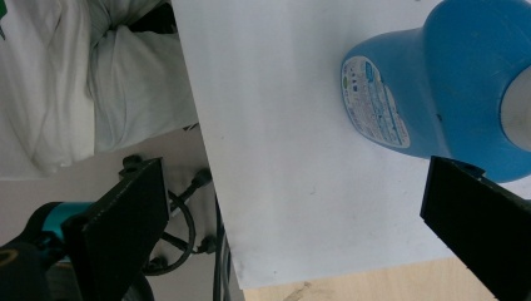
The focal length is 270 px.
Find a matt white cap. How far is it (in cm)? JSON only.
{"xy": [515, 114], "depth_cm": 9.2}
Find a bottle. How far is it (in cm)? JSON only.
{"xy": [436, 78], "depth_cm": 11.2}
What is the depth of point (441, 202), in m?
0.086
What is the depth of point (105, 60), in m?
0.367
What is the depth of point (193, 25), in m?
0.251
